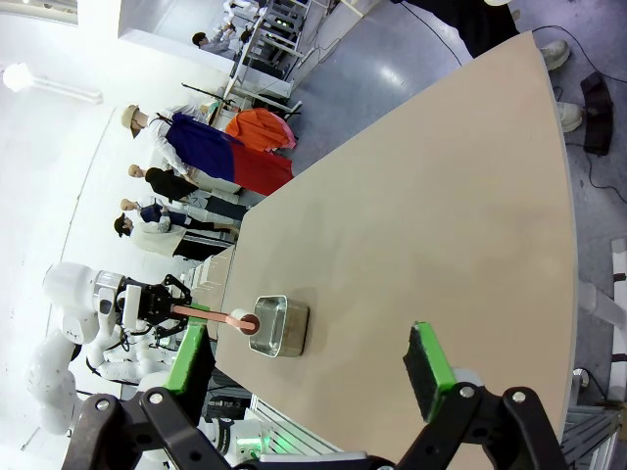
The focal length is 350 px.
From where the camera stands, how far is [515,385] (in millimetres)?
293

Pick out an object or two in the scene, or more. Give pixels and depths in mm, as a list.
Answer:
- pan (285, 326): 653 mm

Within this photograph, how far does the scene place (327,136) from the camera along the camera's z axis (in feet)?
9.827

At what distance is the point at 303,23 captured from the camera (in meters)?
4.381

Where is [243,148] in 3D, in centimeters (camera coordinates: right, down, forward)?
(-52.8, -68.8, 251.7)

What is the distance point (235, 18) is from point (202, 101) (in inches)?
46.44

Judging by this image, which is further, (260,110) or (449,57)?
(260,110)

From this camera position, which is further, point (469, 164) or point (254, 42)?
point (254, 42)

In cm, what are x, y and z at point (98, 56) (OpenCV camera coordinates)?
(-261.4, -223.8, 328.9)

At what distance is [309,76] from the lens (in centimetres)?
398.9

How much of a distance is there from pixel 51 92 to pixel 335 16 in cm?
395.3

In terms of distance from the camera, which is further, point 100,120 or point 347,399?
point 100,120

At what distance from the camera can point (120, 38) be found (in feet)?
10.249

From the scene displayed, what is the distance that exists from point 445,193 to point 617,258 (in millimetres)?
863

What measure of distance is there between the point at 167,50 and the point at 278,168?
2.313 metres

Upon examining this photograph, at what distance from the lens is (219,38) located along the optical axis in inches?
147.18

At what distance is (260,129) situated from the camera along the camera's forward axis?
3432 mm

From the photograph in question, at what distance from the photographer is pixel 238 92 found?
3.965 meters
